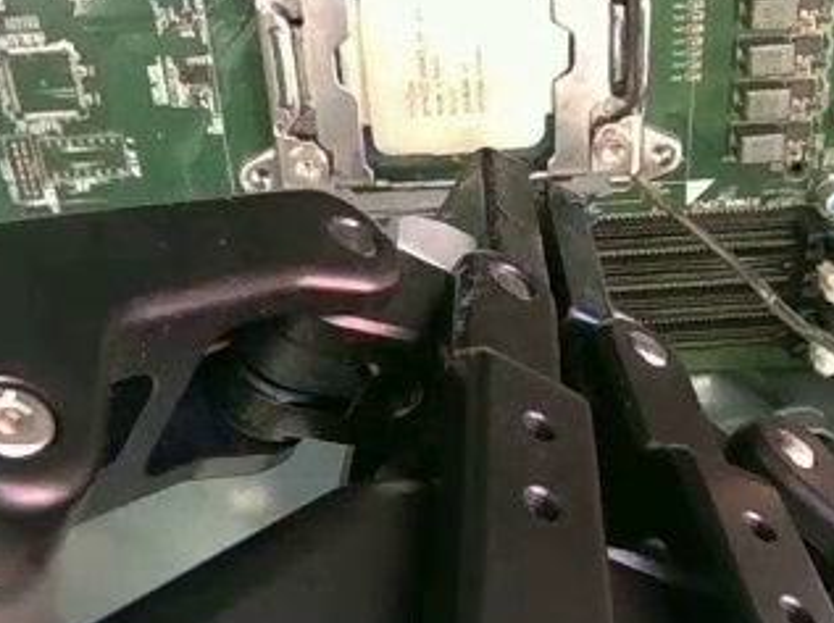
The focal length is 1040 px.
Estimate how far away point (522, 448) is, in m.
0.09
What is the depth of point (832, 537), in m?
0.11
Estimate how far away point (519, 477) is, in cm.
8.4
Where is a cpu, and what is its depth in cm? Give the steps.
Pixel: (445, 67)
Opposite edges: (358, 59), (569, 52)
Size in the image = sqrt((569 - 358)^2 + (59 - 52)^2) = 211 px
True size ≈ 4.6 cm
Distance = focal length * true size / size in the image = 1040 * 4.6 / 211 = 22.7 cm
